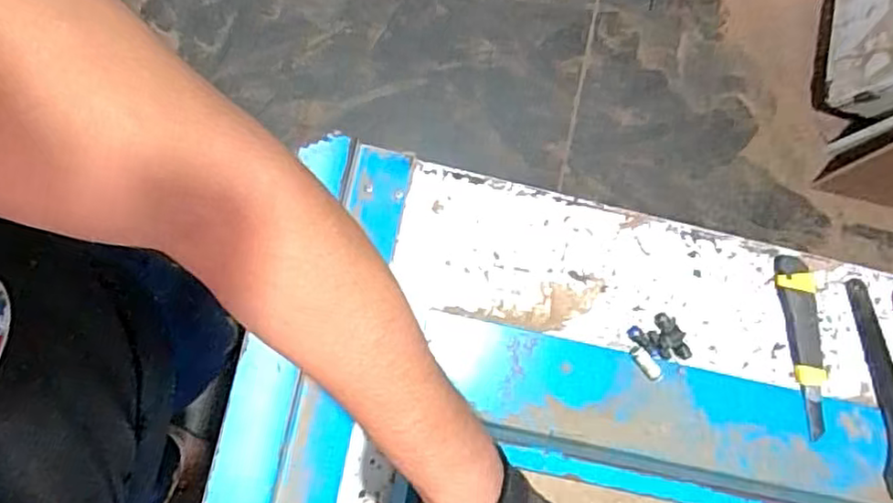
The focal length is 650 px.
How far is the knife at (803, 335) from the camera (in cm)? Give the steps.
Opposite edges: (783, 253), (820, 437)
Real size across the view: about 21.2 cm
Apparent size = sqrt((820 - 783)^2 + (437 - 253)^2) = 188 px
Depth = focal length * real size / apparent size = 650 * 21.2 / 188 = 73.3 cm
